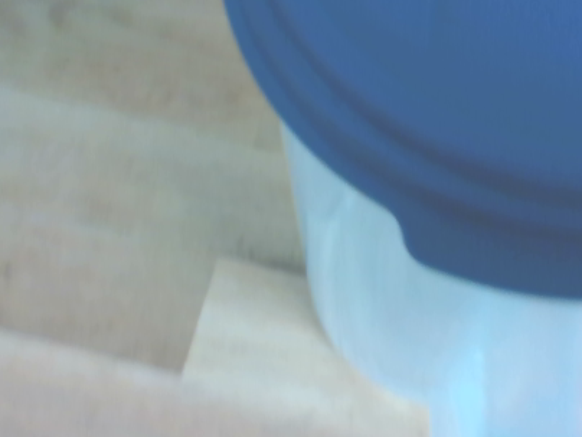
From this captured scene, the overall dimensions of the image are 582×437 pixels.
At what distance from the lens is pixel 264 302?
0.36 m

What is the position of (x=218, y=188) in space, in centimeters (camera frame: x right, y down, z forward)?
(-3.2, -1.3, 38.4)

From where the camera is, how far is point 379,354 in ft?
1.12

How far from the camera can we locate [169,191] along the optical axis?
0.39 m

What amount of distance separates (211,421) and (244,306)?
48mm

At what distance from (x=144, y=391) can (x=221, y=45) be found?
16.5cm

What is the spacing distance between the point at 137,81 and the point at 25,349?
0.13 meters

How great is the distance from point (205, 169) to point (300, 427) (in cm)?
12.2

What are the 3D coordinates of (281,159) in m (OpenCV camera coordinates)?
(-0.004, -0.026, 0.387)

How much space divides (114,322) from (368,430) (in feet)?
0.37

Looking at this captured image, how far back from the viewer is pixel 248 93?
402mm

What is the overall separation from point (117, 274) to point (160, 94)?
0.09 meters

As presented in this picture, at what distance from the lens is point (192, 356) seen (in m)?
0.35

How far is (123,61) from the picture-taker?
0.41m

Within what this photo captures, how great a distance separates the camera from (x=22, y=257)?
1.239ft

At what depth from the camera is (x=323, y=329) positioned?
1.163 ft

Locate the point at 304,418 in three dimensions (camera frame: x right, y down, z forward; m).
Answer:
(0.005, 0.079, 0.340)

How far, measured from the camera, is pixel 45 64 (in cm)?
41.4
